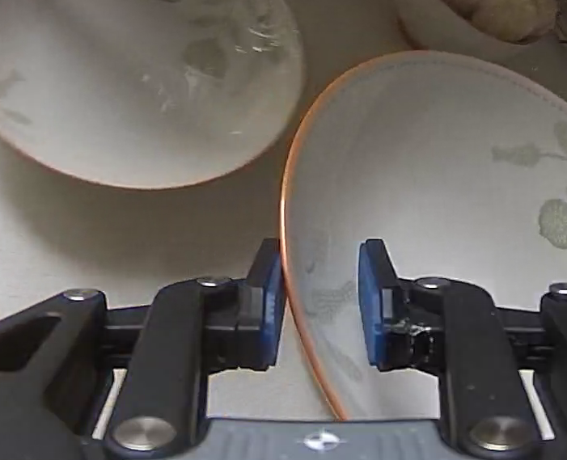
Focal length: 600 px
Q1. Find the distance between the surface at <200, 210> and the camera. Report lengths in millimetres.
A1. 295 millimetres

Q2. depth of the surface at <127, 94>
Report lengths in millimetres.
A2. 301 millimetres

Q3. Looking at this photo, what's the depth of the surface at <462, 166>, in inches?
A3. 8.6 inches

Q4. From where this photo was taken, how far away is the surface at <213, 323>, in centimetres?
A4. 10.5 centimetres

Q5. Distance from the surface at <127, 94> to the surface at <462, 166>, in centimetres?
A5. 17.5 centimetres

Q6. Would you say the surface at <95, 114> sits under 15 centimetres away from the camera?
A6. no

